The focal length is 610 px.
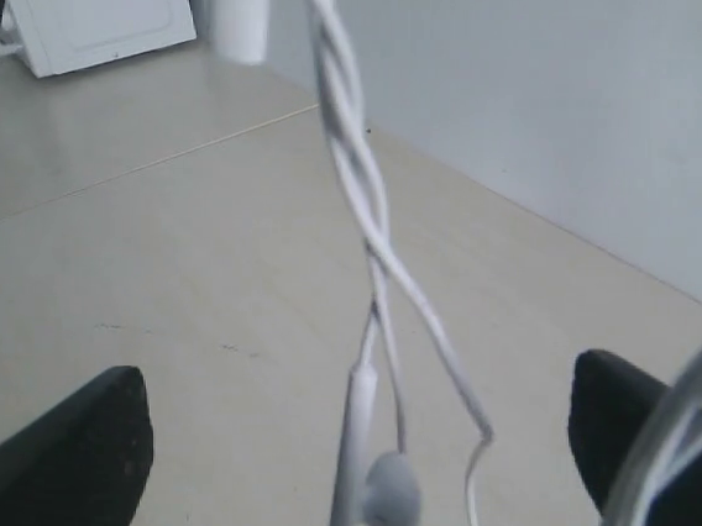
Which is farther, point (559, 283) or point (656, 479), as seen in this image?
point (559, 283)

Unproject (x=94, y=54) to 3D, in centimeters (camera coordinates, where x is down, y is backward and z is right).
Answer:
(-37.5, -108.7, -46.1)

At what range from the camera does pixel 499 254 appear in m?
0.627

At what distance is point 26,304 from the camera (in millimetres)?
608

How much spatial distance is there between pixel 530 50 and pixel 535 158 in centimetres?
11.3

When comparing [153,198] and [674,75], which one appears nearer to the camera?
[674,75]

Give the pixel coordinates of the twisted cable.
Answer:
(349,146)

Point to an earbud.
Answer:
(388, 498)

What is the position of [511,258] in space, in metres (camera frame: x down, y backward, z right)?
(-0.005, -0.620, 0.163)

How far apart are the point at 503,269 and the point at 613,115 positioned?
0.174m

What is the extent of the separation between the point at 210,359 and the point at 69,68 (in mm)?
783

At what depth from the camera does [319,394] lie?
50.2cm

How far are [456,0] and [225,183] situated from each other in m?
0.348

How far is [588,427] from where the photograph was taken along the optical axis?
11.4 cm

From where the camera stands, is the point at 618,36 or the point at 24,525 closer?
the point at 24,525

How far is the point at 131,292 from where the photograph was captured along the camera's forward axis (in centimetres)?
61.3

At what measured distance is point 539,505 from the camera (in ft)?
1.380

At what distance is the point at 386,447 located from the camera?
463mm

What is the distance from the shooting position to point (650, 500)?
0.096 m
